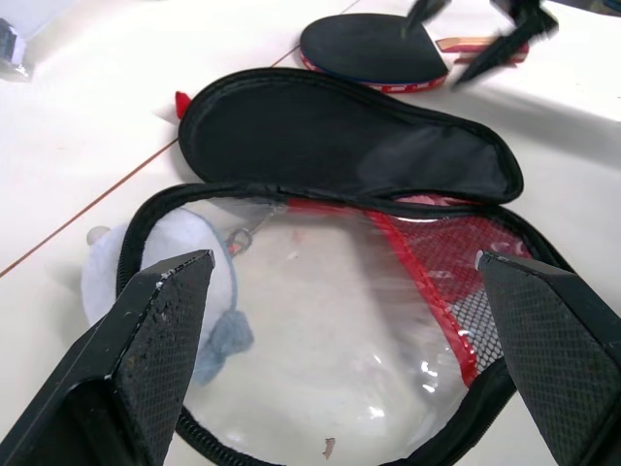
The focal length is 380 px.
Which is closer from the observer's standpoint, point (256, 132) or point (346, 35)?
point (256, 132)

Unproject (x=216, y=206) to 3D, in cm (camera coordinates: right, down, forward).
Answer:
(-6.3, -2.0, 26.0)

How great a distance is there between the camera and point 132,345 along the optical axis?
61 millimetres

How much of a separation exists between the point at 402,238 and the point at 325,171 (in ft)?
0.272

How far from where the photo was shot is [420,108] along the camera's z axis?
332 mm

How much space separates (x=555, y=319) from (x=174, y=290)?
0.073 m

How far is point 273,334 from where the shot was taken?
0.209 m

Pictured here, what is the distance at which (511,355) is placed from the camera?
86mm

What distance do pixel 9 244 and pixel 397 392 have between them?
243 mm

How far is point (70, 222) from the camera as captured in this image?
24.3 centimetres

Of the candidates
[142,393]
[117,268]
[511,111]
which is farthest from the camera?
[511,111]

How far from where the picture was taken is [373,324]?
0.718ft

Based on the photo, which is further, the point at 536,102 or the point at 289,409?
the point at 536,102

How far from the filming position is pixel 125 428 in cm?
6.0

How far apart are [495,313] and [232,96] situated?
11.51 inches

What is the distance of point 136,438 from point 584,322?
0.253ft

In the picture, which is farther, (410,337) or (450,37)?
(450,37)

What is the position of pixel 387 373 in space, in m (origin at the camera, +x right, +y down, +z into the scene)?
(0.041, 0.074, 0.203)

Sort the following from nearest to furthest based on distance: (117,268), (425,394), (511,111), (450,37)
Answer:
(117,268)
(425,394)
(511,111)
(450,37)

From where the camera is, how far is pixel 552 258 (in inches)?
9.44

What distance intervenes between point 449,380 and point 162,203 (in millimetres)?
173

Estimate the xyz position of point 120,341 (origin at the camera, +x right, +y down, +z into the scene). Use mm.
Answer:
(-30, 17, 61)

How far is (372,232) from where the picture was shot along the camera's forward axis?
0.256m
